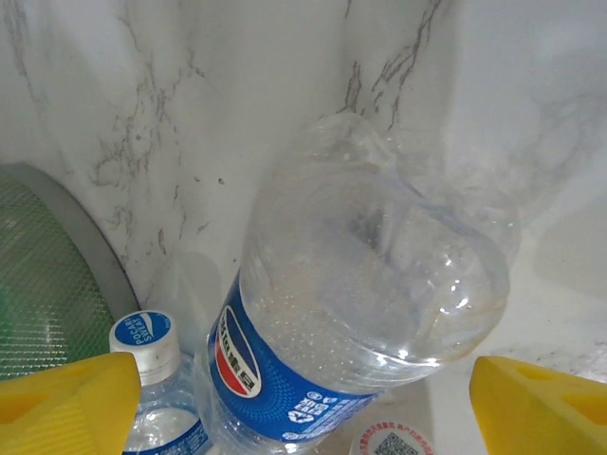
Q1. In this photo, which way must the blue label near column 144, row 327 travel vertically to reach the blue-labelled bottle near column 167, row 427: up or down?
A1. Down

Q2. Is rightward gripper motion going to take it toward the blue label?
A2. No

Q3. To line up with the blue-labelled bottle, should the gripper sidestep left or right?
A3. Left

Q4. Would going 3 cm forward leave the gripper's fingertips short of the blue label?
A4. Yes

